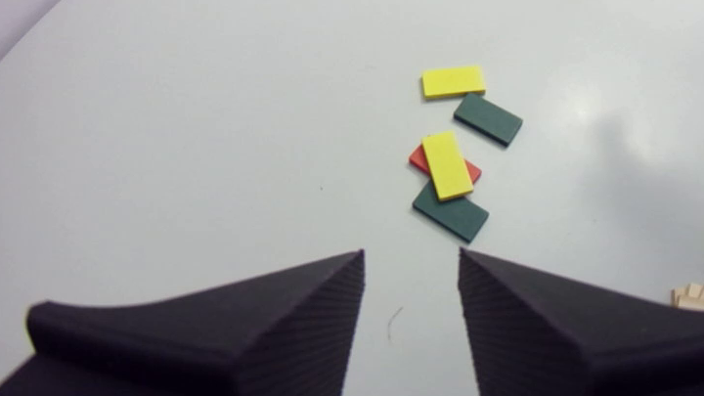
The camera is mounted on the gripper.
depth at the red brick @ (418, 161):
27.2 centimeters
range to pixel (442, 320):
24.0 centimeters
estimated depth of pixel (257, 200):
28.9 centimeters
pixel (72, 165) camera depth:
33.6 centimeters
measured distance the red brick @ (418, 161) to pixel (77, 223):
27.3 centimeters
pixel (365, 149) depth:
28.8 centimeters
spatial distance pixel (442, 320) to pixel (431, 139):
10.9 centimeters
